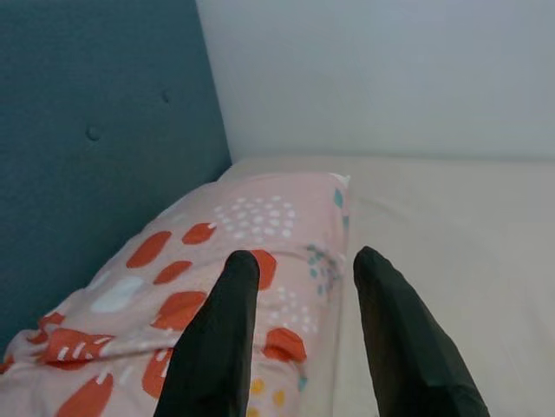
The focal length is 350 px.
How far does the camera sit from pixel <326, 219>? 56.0 cm
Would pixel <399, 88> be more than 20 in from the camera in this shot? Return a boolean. true
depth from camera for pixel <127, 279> 44.0 cm
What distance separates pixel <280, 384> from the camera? 34.8 cm
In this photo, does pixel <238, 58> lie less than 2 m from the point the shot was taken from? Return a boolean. true
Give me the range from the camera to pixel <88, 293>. 44.5 cm
